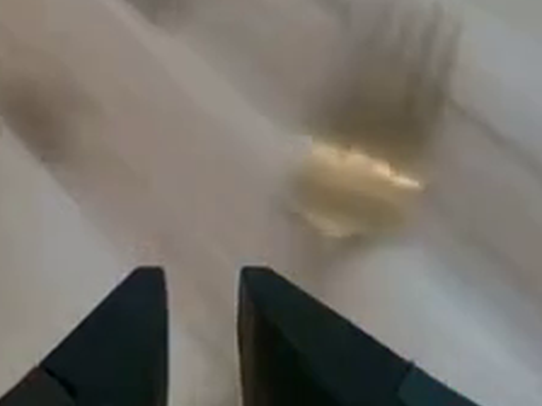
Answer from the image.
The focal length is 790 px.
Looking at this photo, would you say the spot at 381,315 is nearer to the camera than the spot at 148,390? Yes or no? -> no
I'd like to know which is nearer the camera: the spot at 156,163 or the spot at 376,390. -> the spot at 376,390
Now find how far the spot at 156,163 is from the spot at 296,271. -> 40 mm
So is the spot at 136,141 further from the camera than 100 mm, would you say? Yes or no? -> yes
